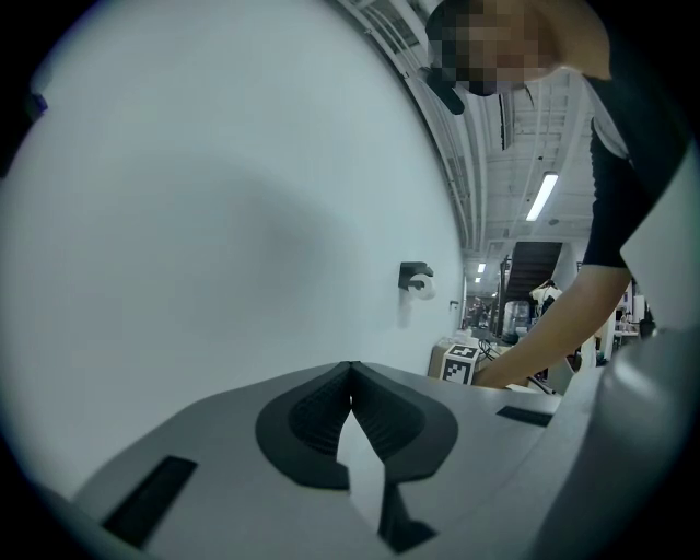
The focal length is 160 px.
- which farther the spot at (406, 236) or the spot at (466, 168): The spot at (466, 168)
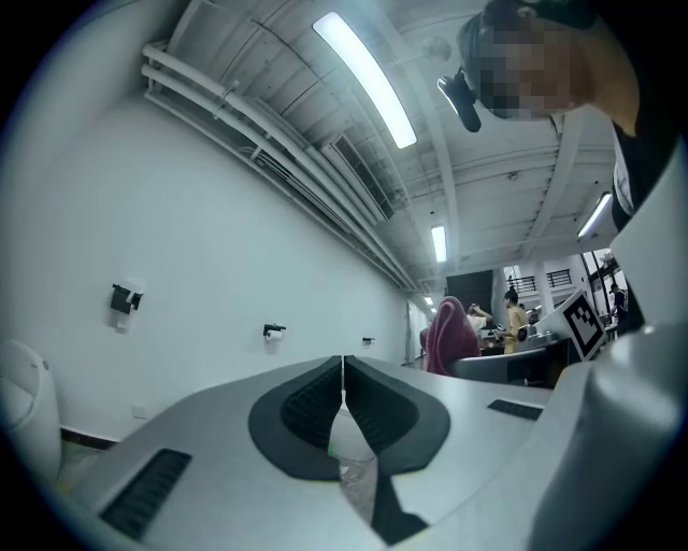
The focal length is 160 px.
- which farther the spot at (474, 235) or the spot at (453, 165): The spot at (474, 235)
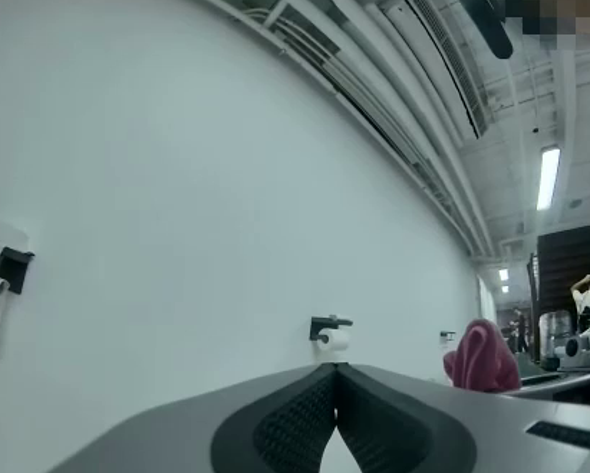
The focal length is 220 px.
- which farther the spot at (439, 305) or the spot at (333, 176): The spot at (439, 305)
